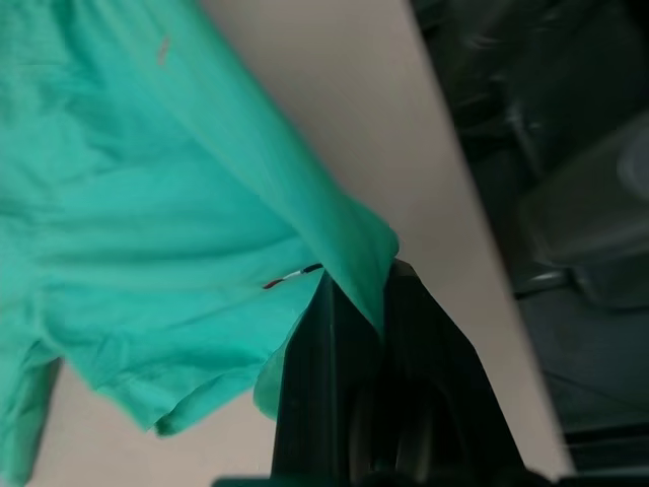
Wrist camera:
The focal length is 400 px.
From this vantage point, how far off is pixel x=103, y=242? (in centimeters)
19.7 centimeters
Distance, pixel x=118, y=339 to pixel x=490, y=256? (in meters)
0.184 meters
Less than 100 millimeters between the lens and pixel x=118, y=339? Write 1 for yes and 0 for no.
0
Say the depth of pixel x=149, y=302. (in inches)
7.4 inches
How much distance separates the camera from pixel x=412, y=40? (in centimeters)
20.3 centimeters
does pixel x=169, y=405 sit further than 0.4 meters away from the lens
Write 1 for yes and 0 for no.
0
